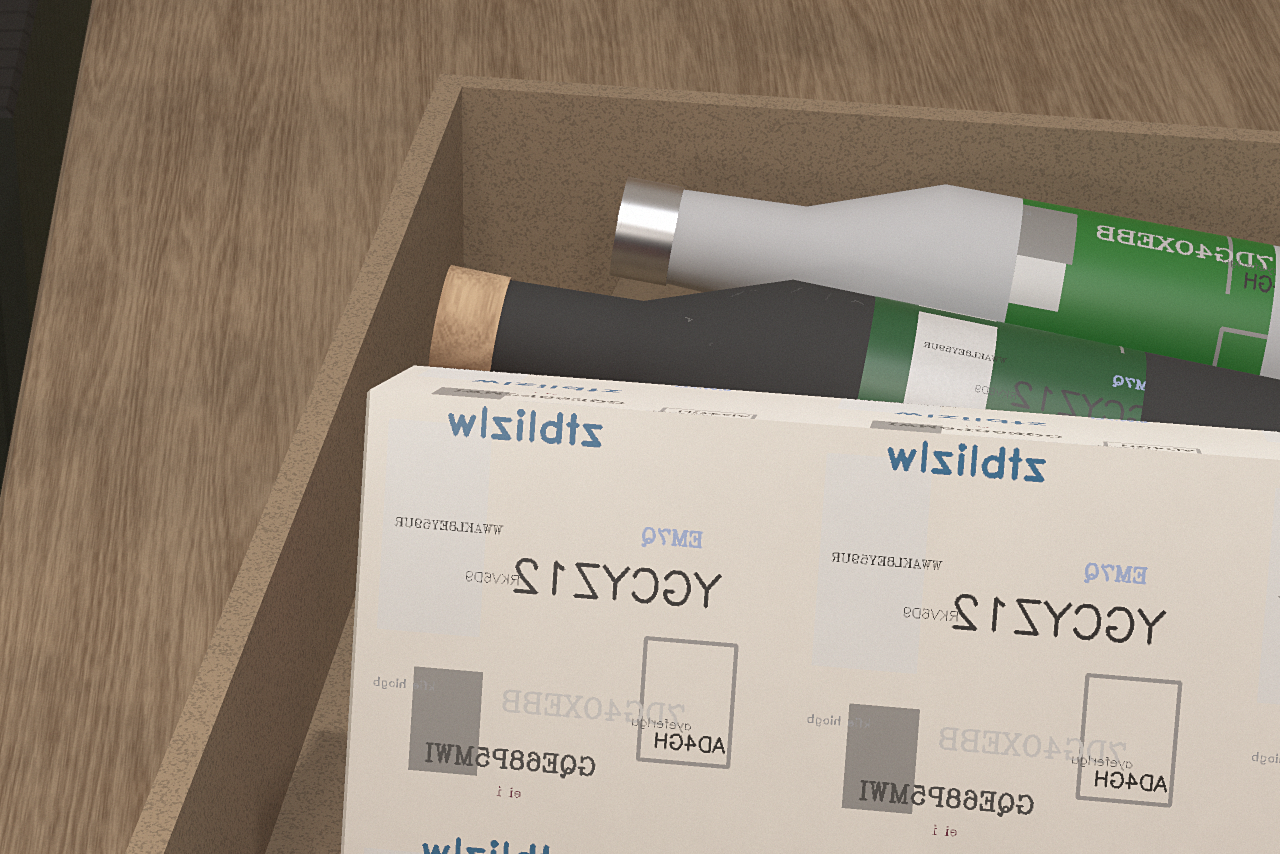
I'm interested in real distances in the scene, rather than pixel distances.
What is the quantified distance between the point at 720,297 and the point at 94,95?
0.408 meters

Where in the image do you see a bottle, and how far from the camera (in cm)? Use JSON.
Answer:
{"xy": [975, 264], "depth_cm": 104.1}

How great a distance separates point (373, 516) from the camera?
0.757m

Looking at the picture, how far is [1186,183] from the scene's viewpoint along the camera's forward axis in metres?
1.136

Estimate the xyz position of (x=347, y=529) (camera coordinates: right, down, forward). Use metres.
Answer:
(-0.082, 0.029, 1.008)

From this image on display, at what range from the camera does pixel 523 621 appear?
2.480 ft

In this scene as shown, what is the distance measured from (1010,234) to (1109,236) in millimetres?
29

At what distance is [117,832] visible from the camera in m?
0.938

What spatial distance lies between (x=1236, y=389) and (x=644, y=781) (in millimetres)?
280

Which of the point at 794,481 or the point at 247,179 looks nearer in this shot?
the point at 794,481

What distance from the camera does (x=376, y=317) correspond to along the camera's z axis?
1028 millimetres

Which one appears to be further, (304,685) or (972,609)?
(304,685)

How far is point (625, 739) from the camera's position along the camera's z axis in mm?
756

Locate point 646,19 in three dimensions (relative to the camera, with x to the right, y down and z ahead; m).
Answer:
(0.002, -0.156, 1.377)

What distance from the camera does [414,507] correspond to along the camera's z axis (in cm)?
75.6

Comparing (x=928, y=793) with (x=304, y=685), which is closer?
(x=928, y=793)

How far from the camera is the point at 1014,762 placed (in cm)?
74.8

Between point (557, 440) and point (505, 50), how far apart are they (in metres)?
0.618
